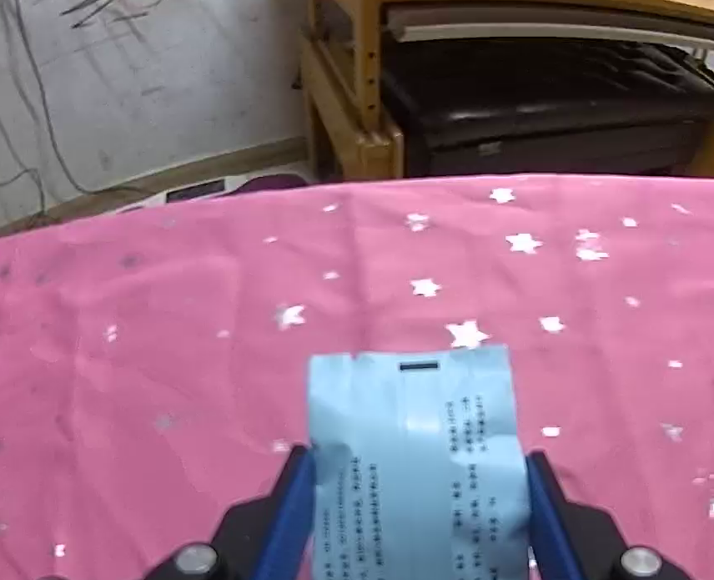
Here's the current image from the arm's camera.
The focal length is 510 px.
- Checking: how far is pixel column 253, row 415 from my camera right now in mm? Digits only.
= 193
- Checking: how far is pixel column 128, row 344 from my camera right now in mm? Digits only.
= 219
- Checking: how far is pixel column 597, row 491 from my camera right now in mm? Digits only.
= 164
- Checking: how far is pixel column 383, row 524 from my camera right now in mm? Digits only.
= 106
- Checking: how far is pixel column 698, row 436 from my camera right now in mm? Digits only.
= 174
- Checking: how far is pixel column 491, row 78 from my camera right now in mm? Digits only.
= 961
- Is pixel column 42, row 465 out past 90 mm from the camera? (Y/N)
= Y
- What distance separates pixel column 597, row 491 from pixel column 128, row 344 in mm? Digits only.
= 207
